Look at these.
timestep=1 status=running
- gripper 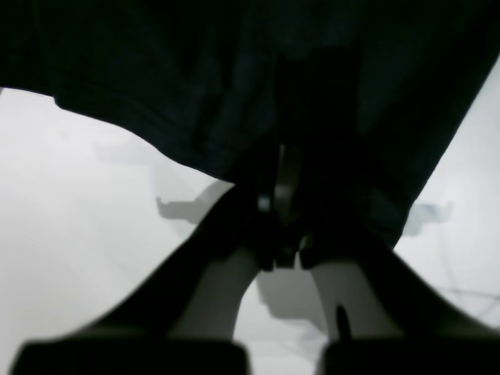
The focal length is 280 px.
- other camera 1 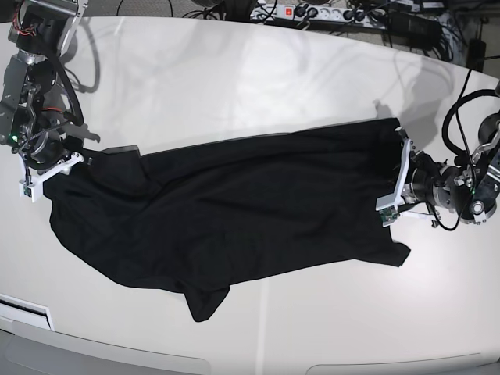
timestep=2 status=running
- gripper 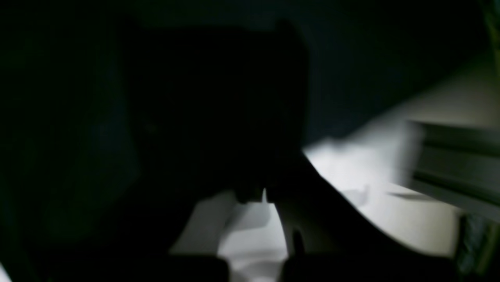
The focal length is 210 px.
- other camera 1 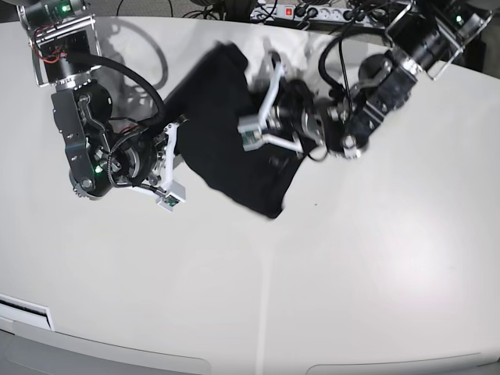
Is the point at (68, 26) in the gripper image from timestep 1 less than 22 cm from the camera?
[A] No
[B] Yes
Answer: B
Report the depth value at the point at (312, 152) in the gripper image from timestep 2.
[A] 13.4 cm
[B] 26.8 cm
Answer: A
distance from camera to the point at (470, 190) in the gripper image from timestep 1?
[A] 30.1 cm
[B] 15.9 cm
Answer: B
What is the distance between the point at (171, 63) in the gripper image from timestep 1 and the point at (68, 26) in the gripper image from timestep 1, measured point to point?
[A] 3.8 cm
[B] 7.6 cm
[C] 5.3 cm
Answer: C
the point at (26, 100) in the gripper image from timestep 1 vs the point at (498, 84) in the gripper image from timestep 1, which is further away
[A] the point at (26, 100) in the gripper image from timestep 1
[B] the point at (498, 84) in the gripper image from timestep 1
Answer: A
